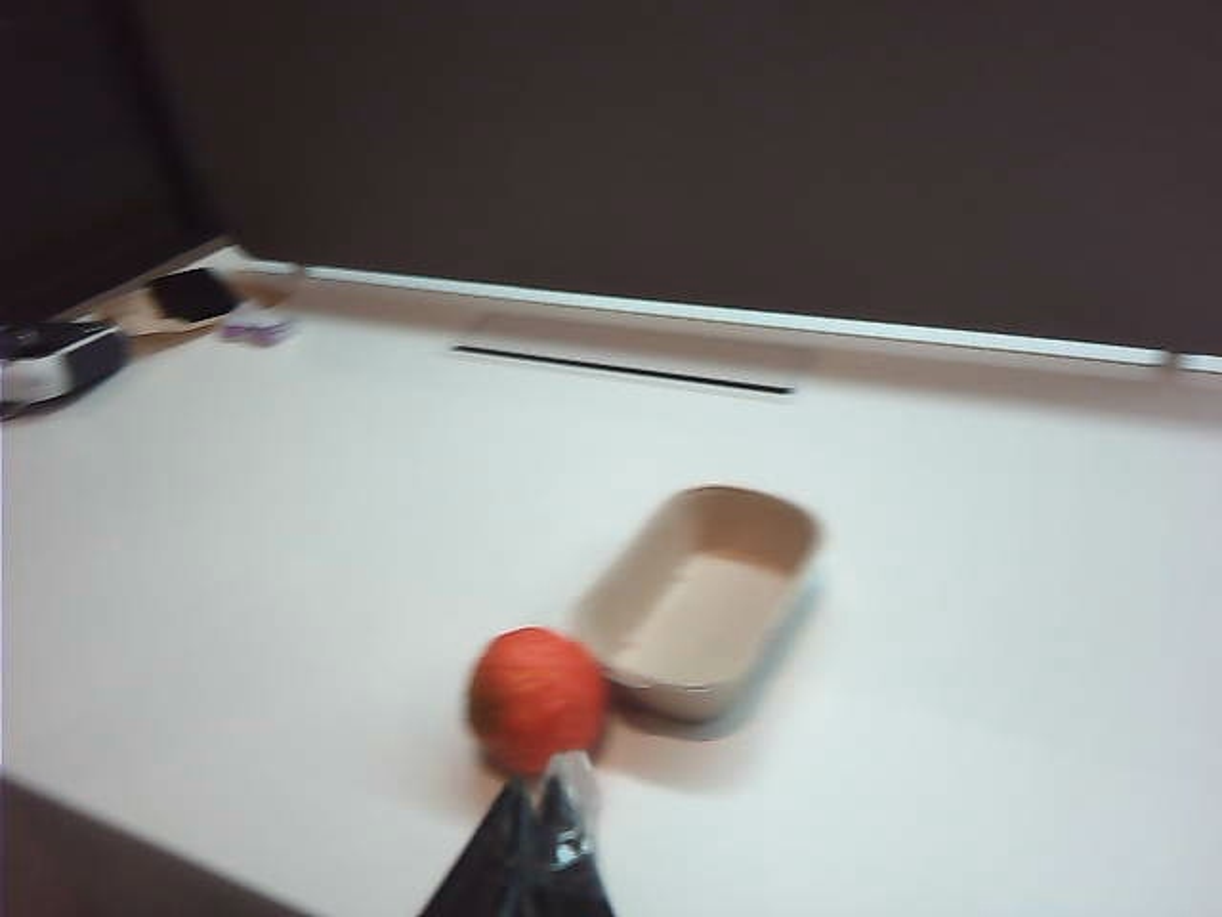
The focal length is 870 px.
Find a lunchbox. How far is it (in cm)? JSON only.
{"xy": [707, 600], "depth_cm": 57.9}
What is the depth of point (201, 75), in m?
1.002
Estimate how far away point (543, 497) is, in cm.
69.4
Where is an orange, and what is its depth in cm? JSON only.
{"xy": [537, 700], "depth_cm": 44.0}
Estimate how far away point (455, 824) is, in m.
0.456
